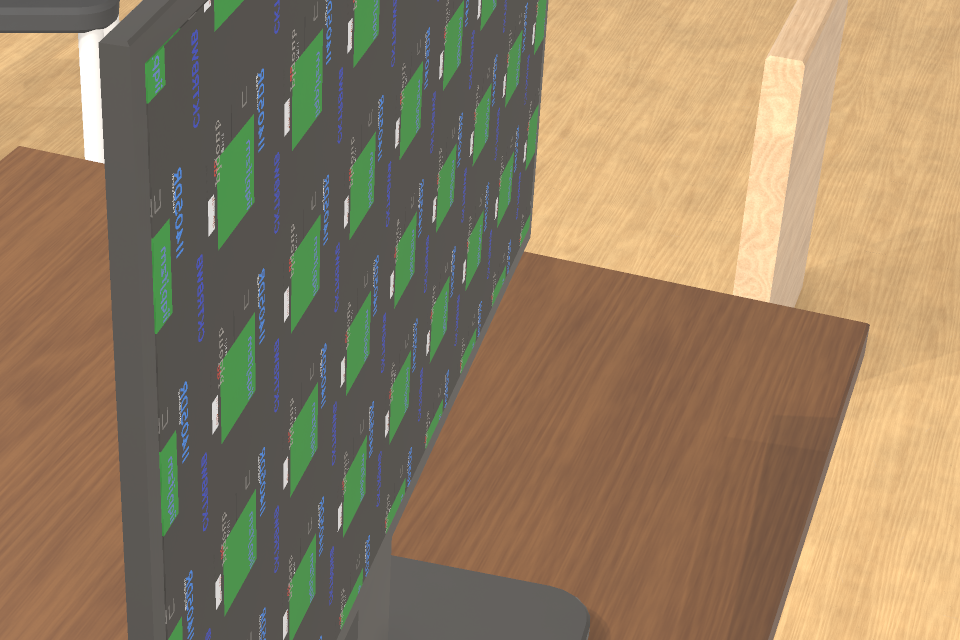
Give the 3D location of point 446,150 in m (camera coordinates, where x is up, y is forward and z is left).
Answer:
(0.073, 0.859, 0.014)

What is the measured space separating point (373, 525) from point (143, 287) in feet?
1.122

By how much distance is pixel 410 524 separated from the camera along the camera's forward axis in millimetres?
1084

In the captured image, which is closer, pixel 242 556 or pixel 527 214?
pixel 242 556

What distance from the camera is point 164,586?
0.574m

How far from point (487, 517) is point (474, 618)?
9.9 cm

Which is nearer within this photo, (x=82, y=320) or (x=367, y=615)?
(x=367, y=615)

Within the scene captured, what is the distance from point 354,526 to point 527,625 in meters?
0.221

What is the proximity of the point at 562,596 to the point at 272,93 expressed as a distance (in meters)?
0.487

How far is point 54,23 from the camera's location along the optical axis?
215.4cm

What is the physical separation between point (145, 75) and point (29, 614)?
57.2 centimetres

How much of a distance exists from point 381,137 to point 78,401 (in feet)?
1.597

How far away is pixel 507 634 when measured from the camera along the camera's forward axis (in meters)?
0.994

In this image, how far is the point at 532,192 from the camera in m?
1.110

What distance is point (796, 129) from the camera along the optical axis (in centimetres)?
219.0

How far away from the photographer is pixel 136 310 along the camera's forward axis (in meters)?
0.516

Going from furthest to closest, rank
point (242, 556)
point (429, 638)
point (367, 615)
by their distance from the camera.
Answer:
point (429, 638) > point (367, 615) > point (242, 556)

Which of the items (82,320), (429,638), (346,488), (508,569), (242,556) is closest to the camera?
(242,556)

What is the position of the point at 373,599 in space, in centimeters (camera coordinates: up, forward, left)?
(-12.9, 91.6, 4.9)

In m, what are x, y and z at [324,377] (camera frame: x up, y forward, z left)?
(-0.021, 0.716, 0.056)

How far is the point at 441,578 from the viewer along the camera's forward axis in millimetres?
1029

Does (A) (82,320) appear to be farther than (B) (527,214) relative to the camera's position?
Yes

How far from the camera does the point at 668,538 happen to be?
3.561 feet
